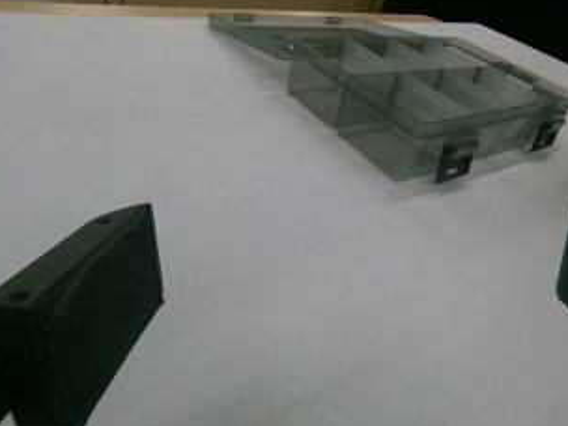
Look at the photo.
Can you tell me which is farther away, the box at x=425, y=99 or point x=219, y=230? the box at x=425, y=99
I'd like the distance from the camera to point x=331, y=221. (Unit: cm) No need to be exact. 20 cm
How far back from the lens is point x=73, y=258? (Unit: cm) No need to be exact. 7 cm
If you stretched a string from the box at x=425, y=99 straight to point x=311, y=19, how long would it be? (Unit: cm) No need to be exact. 25 cm
Guess how far point x=311, y=19 is from the lens. (Unit: cm) No need to be exact. 46 cm
Tell me how far into the scene point x=511, y=51 sits, measured from the camera. (Unit: cm) No need to be exact. 55 cm
